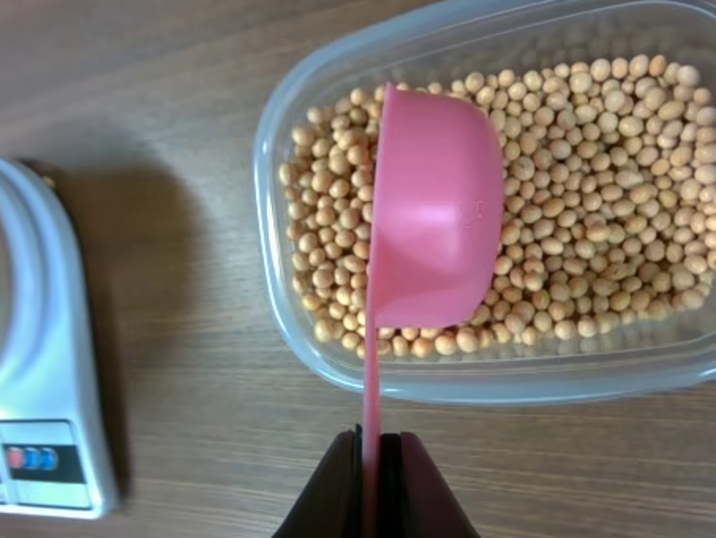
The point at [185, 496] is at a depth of 0.286 m.
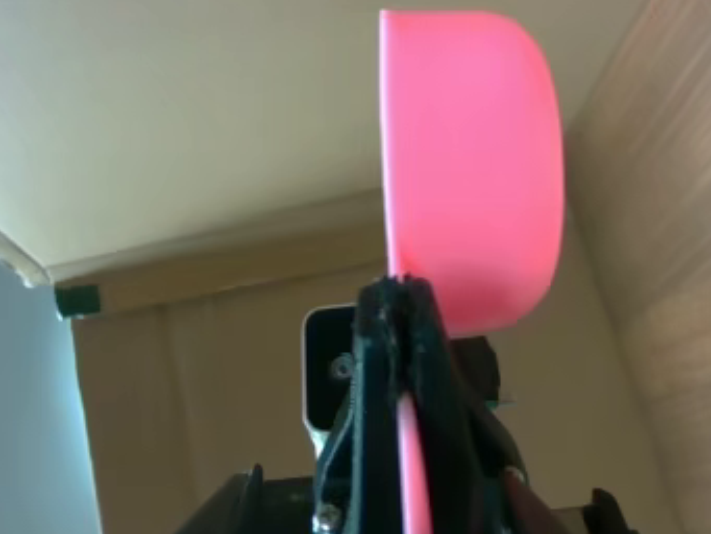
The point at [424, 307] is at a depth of 0.103 m.
